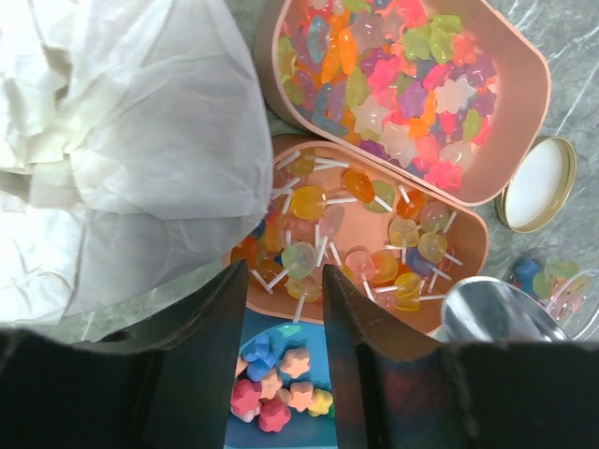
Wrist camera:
> Which is farther out, the spot at pixel 120,260 or the spot at pixel 592,159? Format: JSON
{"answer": "spot at pixel 592,159"}
> Which one's further back, the spot at pixel 372,366 or the spot at pixel 78,43? Format: JSON
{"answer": "spot at pixel 78,43"}
> Work out whether the spot at pixel 576,49 or the spot at pixel 206,261 is the more distant one. Format: JSON
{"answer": "spot at pixel 576,49"}
> Give me the depth of the spot at pixel 354,106. In cm, please. Format: JSON
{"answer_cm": 20.5}
> I want to know how far the spot at pixel 592,159 is from the spot at pixel 372,366. In cm, please. Format: JSON
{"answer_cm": 41.1}
> Distance, the spot at pixel 206,261 to the spot at pixel 120,260 (cm)? Format: JSON
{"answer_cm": 2.3}
